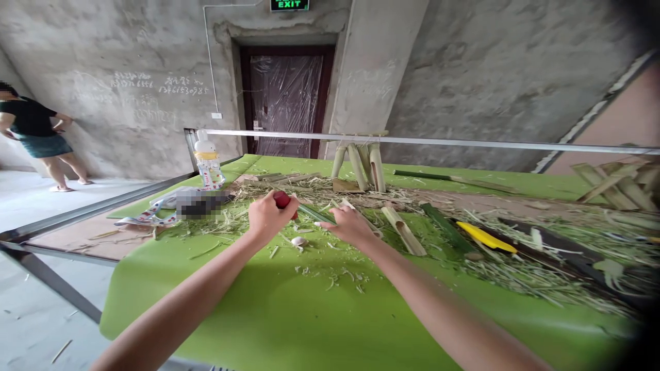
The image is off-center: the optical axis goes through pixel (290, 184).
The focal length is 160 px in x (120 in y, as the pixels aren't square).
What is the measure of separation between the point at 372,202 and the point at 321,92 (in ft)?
6.01

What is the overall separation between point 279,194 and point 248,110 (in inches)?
84.96

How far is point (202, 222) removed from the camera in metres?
0.40

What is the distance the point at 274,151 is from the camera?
2.25m

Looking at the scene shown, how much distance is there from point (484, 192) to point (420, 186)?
0.913ft

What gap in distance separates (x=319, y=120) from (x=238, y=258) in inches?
80.19

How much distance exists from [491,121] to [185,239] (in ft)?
10.41

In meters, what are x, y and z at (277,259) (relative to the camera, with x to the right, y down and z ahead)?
(-0.023, 0.179, 0.294)

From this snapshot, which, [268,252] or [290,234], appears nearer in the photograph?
[268,252]

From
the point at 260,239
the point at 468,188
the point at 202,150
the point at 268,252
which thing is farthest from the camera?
the point at 468,188

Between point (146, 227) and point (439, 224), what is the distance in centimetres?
72.6

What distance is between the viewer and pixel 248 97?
1.91 m

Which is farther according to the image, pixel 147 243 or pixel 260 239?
pixel 147 243

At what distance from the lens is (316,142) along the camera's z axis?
6.513ft

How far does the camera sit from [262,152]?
2.28 m

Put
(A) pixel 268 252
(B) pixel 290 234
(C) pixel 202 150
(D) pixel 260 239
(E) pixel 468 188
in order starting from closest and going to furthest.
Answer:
(D) pixel 260 239 → (A) pixel 268 252 → (B) pixel 290 234 → (C) pixel 202 150 → (E) pixel 468 188

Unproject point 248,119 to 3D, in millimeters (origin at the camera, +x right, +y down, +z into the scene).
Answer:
(-520, -1088, 2040)

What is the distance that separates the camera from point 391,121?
210.8cm

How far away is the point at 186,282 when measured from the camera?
22.0cm

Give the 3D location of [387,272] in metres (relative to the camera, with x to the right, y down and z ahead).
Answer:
(0.144, 0.173, 0.243)

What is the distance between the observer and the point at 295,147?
84.69 inches

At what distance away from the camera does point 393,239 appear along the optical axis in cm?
37.4
